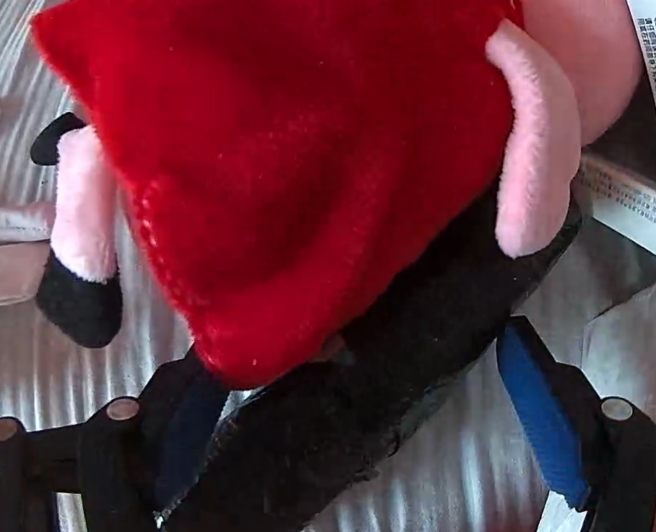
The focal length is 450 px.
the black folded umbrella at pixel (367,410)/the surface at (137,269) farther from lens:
the surface at (137,269)
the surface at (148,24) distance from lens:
5.6 centimeters
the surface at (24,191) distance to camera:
14.6 centimeters
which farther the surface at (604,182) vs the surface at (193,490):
the surface at (604,182)
